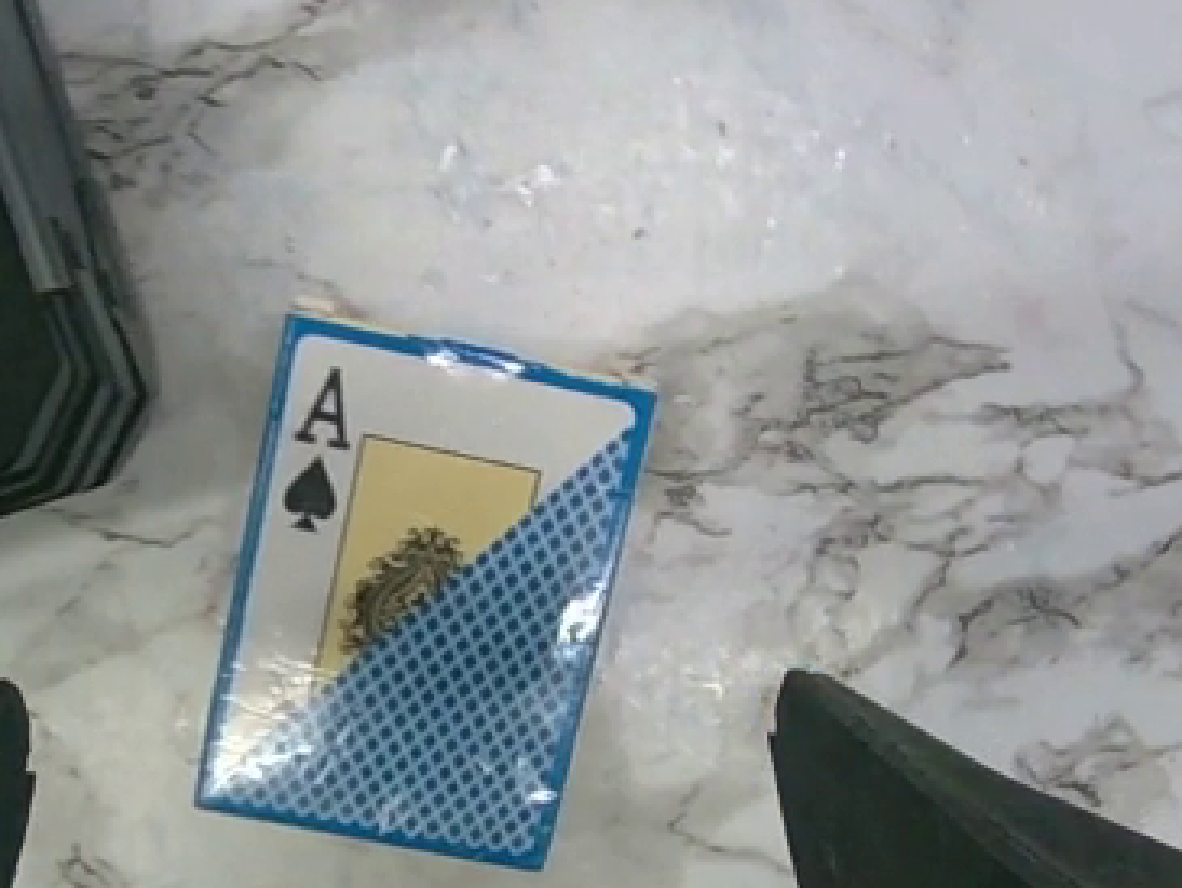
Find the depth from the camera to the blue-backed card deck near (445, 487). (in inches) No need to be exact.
9
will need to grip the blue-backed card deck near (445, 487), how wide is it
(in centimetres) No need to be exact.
6
